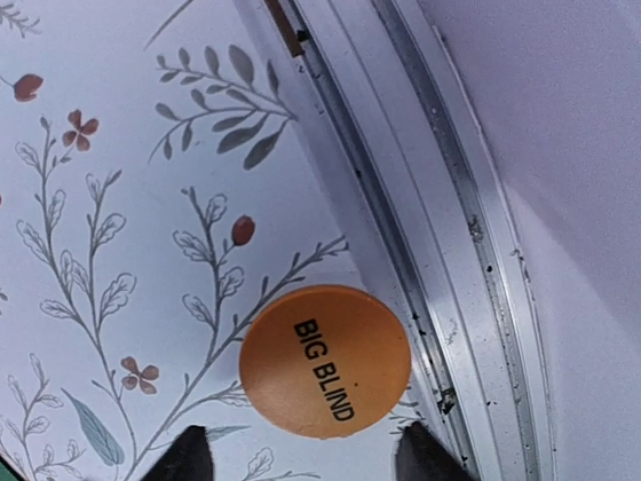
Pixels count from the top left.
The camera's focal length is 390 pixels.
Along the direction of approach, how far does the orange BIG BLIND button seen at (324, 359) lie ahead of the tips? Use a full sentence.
The gripper's remaining advance to be level with the orange BIG BLIND button seen at (324, 359) is 1.6 centimetres.
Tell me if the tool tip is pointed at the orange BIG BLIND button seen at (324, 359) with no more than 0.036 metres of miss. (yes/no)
Yes.
